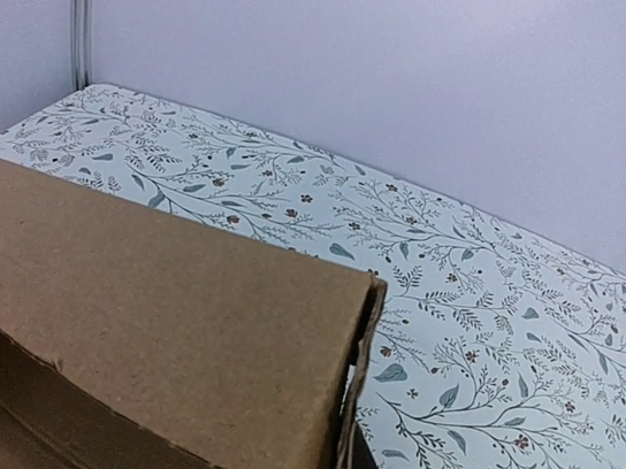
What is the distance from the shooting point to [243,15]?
1.751 ft

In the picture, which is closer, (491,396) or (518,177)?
(491,396)

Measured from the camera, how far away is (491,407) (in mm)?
331

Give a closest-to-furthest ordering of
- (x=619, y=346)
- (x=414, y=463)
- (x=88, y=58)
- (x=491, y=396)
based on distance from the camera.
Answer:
1. (x=414, y=463)
2. (x=491, y=396)
3. (x=619, y=346)
4. (x=88, y=58)

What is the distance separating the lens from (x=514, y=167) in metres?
0.542

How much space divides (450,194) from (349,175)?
172 mm

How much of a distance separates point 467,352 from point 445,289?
8.9 cm

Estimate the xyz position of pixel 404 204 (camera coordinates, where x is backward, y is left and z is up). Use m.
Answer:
(-0.556, -0.132, 0.044)

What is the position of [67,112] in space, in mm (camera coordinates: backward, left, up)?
(-566, 426, 211)

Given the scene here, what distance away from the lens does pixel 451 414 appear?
1.048ft

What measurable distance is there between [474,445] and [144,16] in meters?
0.773

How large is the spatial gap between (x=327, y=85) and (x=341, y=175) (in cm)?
14.0

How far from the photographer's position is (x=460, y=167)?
1.882 ft

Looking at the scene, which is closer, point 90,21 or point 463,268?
point 463,268

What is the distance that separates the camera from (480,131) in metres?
0.531

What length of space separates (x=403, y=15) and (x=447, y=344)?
0.424 metres

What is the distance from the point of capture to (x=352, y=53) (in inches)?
20.61

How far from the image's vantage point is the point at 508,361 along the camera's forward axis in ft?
1.235

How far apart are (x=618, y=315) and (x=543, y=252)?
0.166 m

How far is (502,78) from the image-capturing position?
0.475 meters

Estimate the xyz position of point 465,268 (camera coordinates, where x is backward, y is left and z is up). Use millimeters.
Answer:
(-478, -196, -44)

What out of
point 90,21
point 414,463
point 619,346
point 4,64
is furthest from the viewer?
point 90,21

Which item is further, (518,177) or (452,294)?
(518,177)
